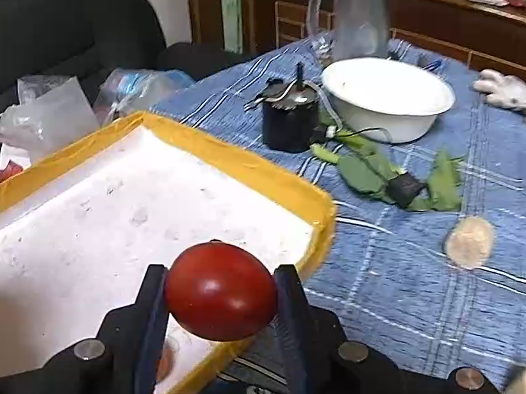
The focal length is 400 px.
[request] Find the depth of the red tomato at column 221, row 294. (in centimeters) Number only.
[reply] 10.0
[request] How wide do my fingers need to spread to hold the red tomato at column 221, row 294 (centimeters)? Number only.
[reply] 3.1
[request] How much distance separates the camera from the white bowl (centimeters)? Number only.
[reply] 43.4
